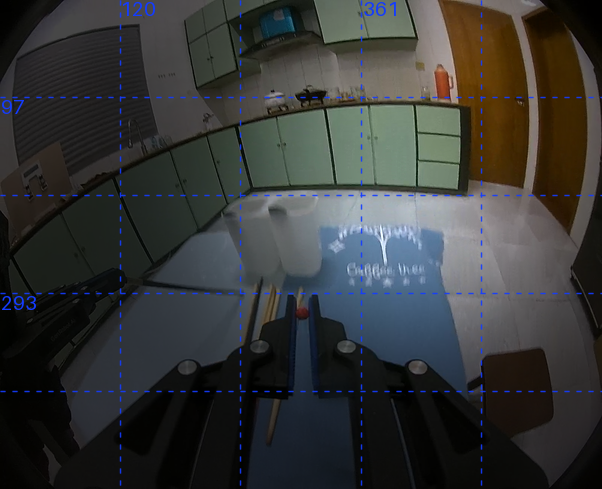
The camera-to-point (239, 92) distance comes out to 230 cm.
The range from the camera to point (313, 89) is 179 cm.
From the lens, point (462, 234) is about 119 cm away.
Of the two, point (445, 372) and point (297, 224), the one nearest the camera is point (445, 372).
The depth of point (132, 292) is 127 cm.
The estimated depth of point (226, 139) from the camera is 196 cm.
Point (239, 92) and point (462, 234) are 277 cm apart.
